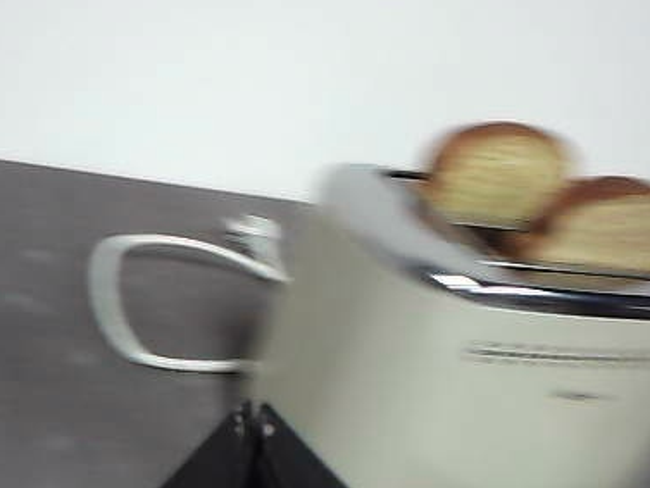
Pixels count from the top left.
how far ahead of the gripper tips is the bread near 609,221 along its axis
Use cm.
around 26.2 cm
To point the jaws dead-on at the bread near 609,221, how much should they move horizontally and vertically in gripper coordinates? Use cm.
right 17.8 cm and down 4.2 cm
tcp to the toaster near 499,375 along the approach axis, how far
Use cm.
around 22.3 cm
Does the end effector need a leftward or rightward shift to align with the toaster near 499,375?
right
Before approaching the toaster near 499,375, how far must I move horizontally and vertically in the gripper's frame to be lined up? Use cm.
right 11.9 cm and down 10.8 cm
